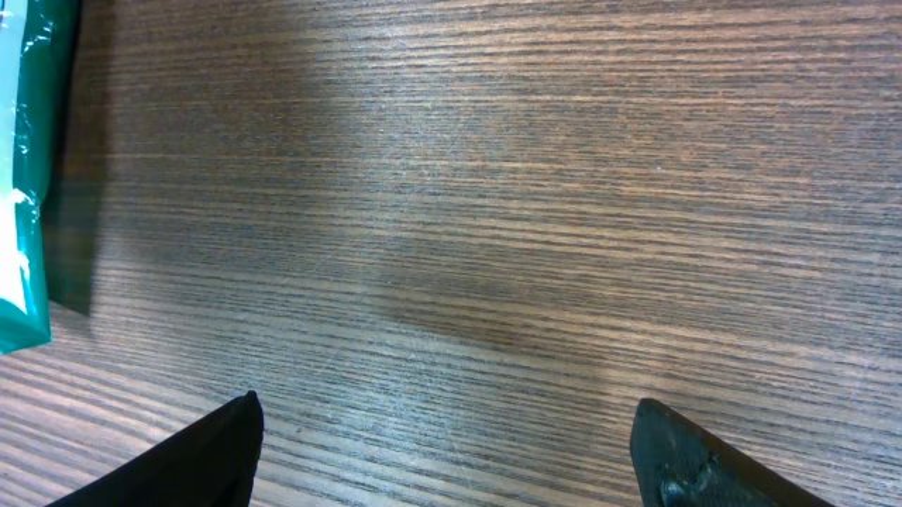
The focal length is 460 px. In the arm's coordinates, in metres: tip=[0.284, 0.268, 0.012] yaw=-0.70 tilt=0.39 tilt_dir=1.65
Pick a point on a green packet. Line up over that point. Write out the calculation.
Green packet: at (38, 21)
Where the gripper would land: (471, 375)
Error right in the image ≈ -0.126 m
Error up in the image ≈ 0.094 m
Image right, in the arm's axes = (cos(yaw), sin(yaw)) = (cos(-0.70), sin(-0.70)) = (0.765, -0.644)
Image up, in the arm's axes = (-sin(yaw), cos(yaw)) = (0.644, 0.765)
Move = error right * image right + error up * image up = -0.126 * (0.765, -0.644) + 0.094 * (0.644, 0.765) = (-0.036, 0.153) m
New position = tip + move = (0.284, 0.268) + (-0.036, 0.153) = (0.248, 0.421) m
Length of the move = sqrt((-0.036)^2 + 0.153^2) = 0.157 m
Lined up to begin with (within 0.02 m)? 0.157 >= 0.02, so no
